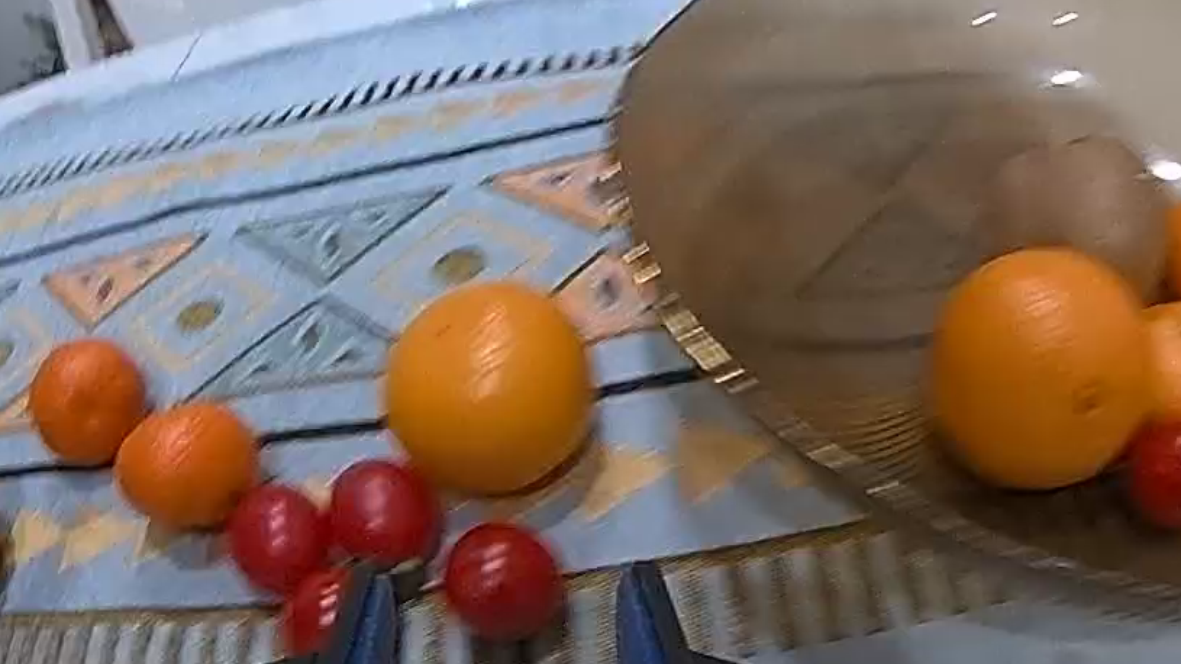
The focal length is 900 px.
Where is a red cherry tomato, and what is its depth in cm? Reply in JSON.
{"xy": [505, 584], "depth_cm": 19.7}
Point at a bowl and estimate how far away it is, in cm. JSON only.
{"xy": [810, 134], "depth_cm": 28.8}
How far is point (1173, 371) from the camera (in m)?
0.18
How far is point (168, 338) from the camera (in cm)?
31.9
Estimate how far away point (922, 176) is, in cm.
28.8
